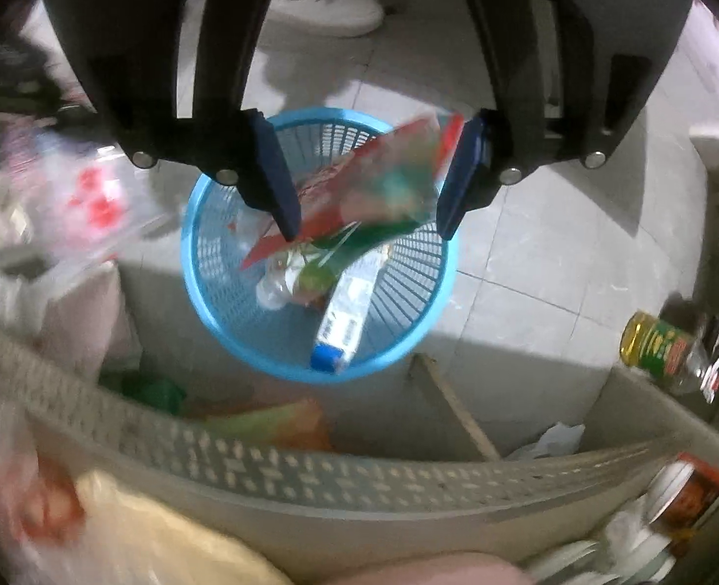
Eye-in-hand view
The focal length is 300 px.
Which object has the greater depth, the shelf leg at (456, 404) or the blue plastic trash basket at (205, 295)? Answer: shelf leg
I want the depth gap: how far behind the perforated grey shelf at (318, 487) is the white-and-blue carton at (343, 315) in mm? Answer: 101
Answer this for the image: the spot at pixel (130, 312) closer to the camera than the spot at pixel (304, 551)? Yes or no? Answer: no
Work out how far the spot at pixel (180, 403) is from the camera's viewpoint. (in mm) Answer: 451
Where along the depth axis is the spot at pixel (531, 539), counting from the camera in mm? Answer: 187
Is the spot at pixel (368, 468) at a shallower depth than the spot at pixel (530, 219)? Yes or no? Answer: yes
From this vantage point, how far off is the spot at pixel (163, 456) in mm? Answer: 137
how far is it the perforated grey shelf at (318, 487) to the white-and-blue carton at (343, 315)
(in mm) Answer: 144
